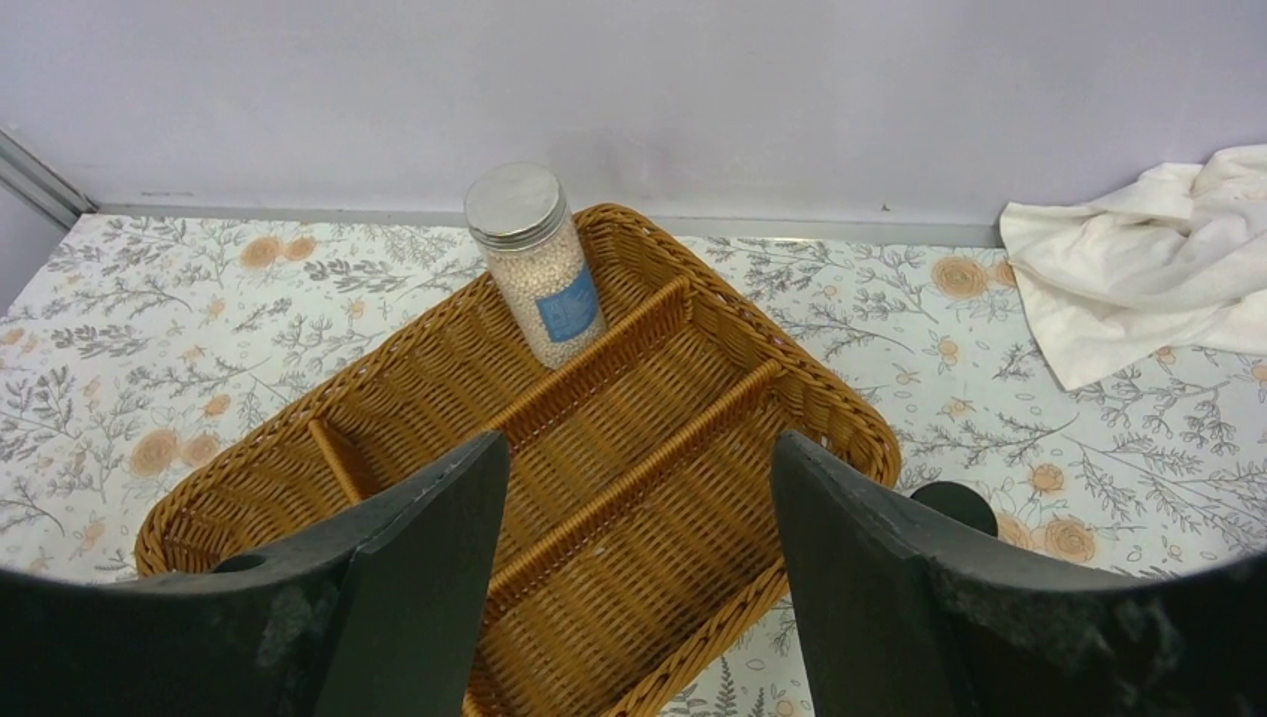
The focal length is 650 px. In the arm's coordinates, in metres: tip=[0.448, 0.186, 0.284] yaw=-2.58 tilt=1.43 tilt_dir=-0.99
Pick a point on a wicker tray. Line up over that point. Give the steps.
Wicker tray: pixel (640, 575)
Spot straight below the gripper: (699, 623)
Gap right in the image ≈ -0.038 m
Gap up in the image ≈ 0.039 m
Image right, in the arm's axes = (cos(yaw), sin(yaw)) = (cos(-2.58), sin(-2.58)) = (-0.846, -0.533)
Image up, in the arm's axes = (-sin(yaw), cos(yaw)) = (0.533, -0.846)
Move = gap right · image right + gap up · image up = -0.038 · (-0.846, -0.533) + 0.039 · (0.533, -0.846) = (0.053, -0.013) m
New position = tip + move = (0.448, 0.186) + (0.053, -0.013) = (0.501, 0.173) m
Length of the move = √(0.053² + (-0.013)²) = 0.055 m
Lined up before moving (within 0.02 m)? 0.055 ≥ 0.02, so no
